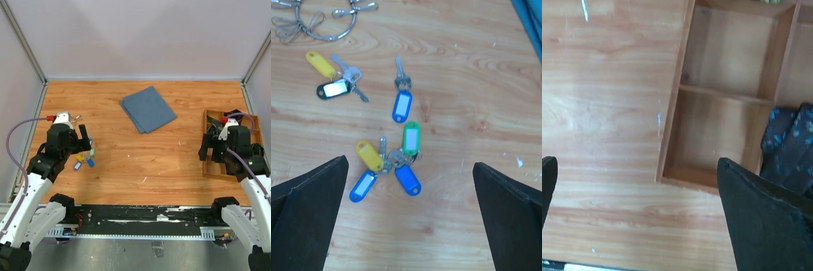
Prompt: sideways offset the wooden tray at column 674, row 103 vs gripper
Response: 3.0 cm to the right

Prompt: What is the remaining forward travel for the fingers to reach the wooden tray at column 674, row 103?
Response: roughly 9.2 cm

